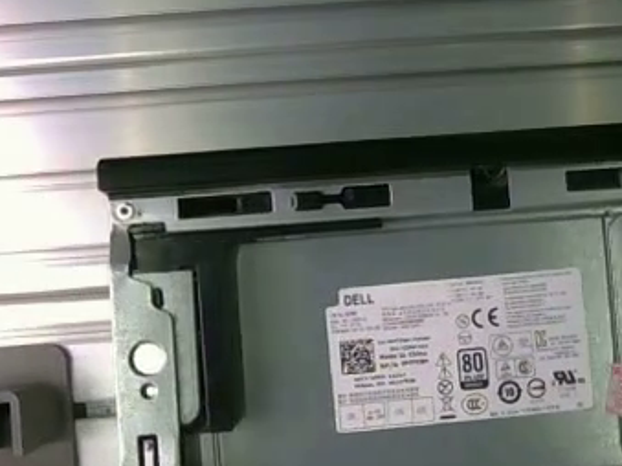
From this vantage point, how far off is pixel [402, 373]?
About 21.3 cm

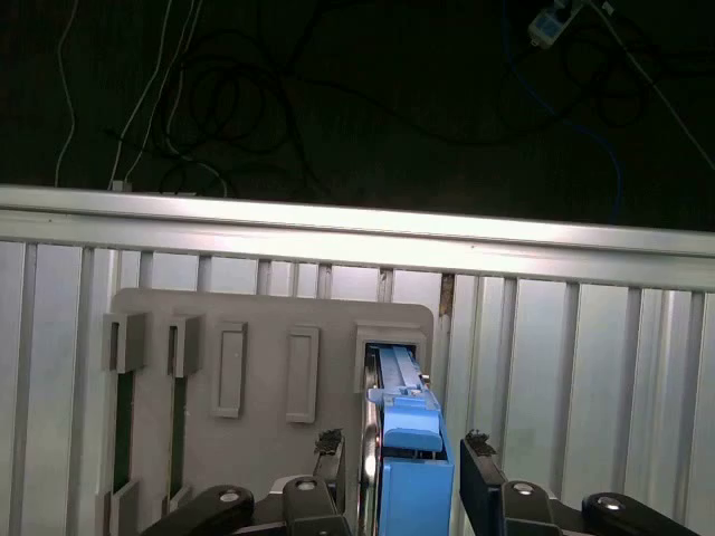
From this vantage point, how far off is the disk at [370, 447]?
About 13.8 cm

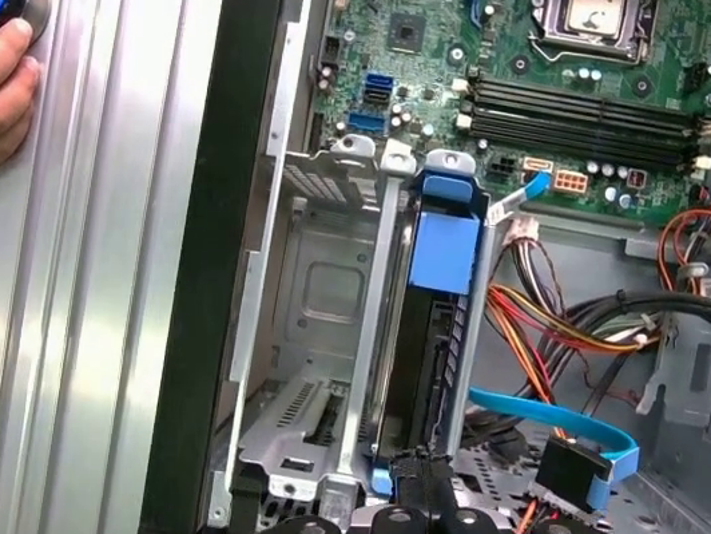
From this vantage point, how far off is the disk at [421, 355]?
About 19.0 cm

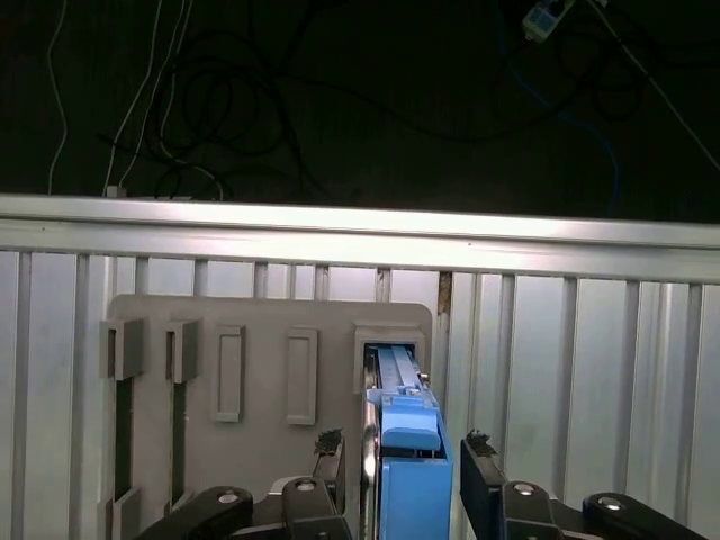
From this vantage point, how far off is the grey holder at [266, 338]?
About 28.1 cm

